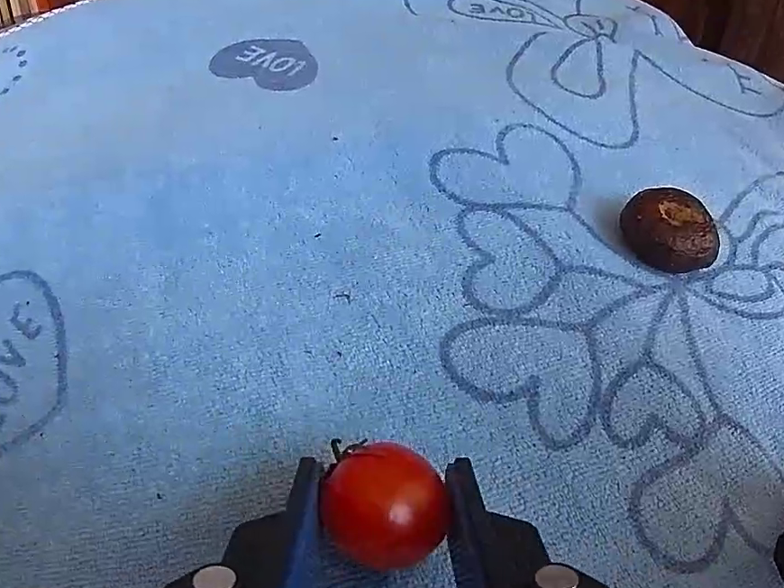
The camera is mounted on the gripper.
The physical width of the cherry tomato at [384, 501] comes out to 2.7 centimeters.
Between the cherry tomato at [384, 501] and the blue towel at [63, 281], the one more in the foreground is the cherry tomato.
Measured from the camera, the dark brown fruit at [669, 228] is 18.8 centimeters away.
